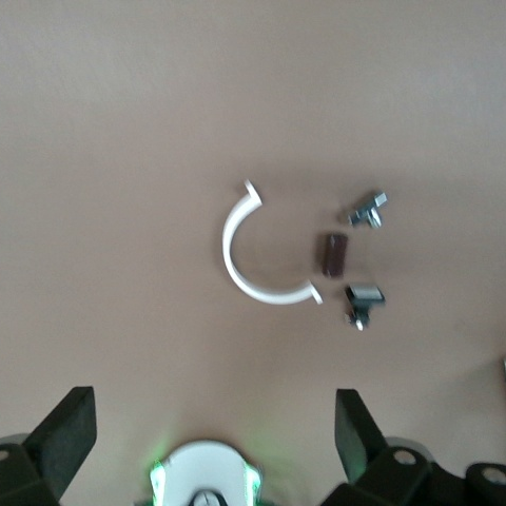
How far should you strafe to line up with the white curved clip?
Right by 2.3 centimeters.
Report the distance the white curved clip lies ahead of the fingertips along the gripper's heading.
Roughly 39.2 centimeters.
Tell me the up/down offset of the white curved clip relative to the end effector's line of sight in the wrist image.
Up by 10.1 centimeters.
